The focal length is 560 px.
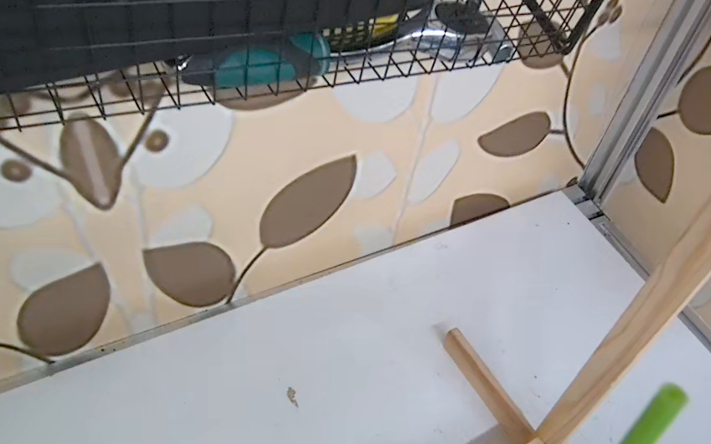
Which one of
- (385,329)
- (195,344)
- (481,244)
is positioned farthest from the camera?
(481,244)

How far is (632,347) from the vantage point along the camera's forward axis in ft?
1.112

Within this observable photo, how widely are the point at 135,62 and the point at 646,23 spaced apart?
594 mm

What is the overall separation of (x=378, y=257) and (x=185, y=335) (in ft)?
0.699

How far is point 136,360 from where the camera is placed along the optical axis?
0.504 m

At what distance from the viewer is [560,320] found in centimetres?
58.5

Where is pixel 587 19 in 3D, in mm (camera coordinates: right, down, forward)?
(120, -94, 298)

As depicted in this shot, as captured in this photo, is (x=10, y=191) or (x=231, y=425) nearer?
(x=10, y=191)

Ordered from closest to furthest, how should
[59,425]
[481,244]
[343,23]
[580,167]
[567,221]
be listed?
[343,23]
[59,425]
[481,244]
[567,221]
[580,167]

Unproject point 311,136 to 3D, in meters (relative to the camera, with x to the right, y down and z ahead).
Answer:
(-0.034, -0.063, 0.498)

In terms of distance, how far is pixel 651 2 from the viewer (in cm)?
61.1

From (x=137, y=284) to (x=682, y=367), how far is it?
0.552 meters

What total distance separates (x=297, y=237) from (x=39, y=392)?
0.832 feet

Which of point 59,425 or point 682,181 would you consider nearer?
point 59,425

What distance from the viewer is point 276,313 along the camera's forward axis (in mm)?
553

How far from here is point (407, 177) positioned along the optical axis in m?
0.590

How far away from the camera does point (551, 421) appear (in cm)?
42.5

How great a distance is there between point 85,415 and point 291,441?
16.8 centimetres

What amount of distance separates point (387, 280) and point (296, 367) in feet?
0.458

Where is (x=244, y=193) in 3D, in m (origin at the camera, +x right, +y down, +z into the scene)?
(-0.092, -0.018, 0.502)

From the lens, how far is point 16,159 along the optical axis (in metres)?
0.393

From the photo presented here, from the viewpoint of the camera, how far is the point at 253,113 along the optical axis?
18.03 inches

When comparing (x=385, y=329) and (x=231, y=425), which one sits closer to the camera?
(x=231, y=425)
